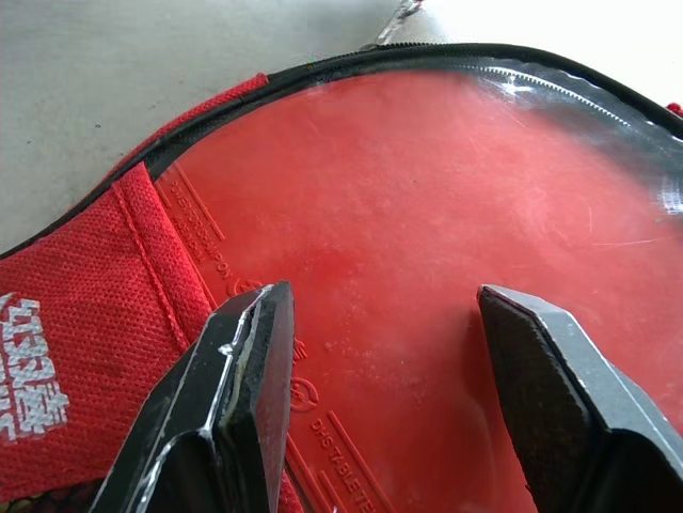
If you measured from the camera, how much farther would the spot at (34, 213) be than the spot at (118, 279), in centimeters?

Behind the spot at (118, 279), at a greater camera distance, sits the spot at (34, 213), by 2 cm.

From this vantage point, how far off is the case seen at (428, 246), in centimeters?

The depth at the case seen at (428, 246) is 12 cm.

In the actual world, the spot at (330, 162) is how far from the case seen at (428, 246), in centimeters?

The segment joining the spot at (330, 162) and the case seen at (428, 246) has a length of 4 cm.

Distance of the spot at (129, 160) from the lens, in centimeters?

The depth at the spot at (129, 160) is 12 cm.

